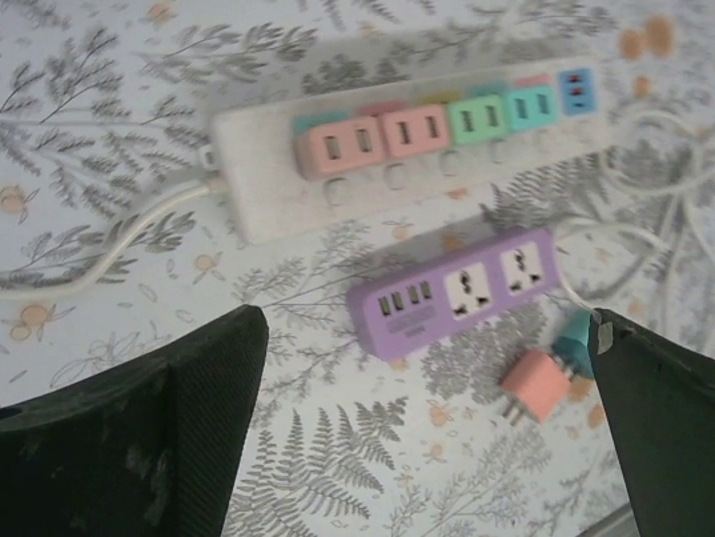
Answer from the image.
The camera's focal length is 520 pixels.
**Is the plug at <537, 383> closer to the image's left edge than to its right edge?**
No.

**To remove the plug from the shot by discarding one half, left or right, which half goes?**
Right.

**Pushing the purple power strip at <421, 304> in a straight line until it touches the socket strip at <276, 203>: which way does the purple power strip at <421, 304> travel in the camera's view, right or left?**
Left.

